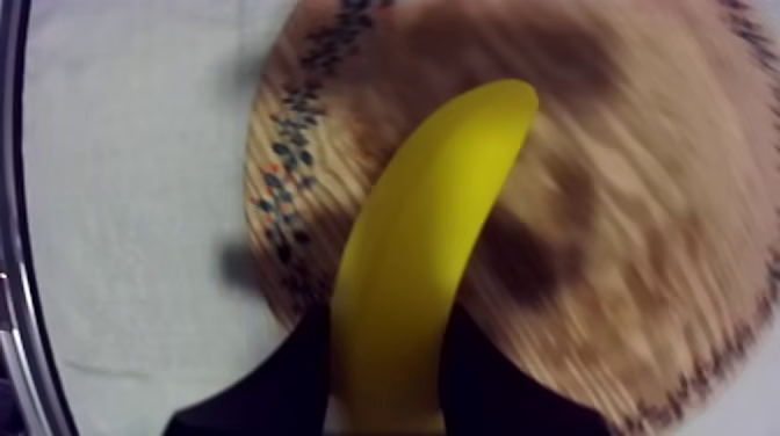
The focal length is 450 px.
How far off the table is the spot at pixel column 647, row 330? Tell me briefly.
It's 0 mm up.
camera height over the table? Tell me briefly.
The camera is at 187 mm.
